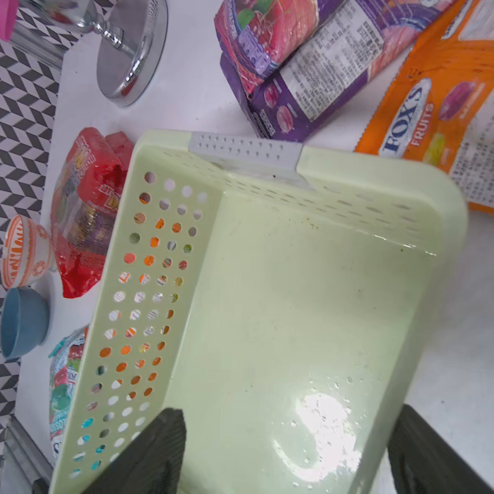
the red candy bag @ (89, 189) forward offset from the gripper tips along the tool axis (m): 0.241
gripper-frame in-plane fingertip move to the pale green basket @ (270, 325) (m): right 0.003, down 0.051
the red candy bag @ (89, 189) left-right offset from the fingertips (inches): left 7.8
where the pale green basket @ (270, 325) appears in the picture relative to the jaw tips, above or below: above
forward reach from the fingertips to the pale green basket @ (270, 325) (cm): 10.8
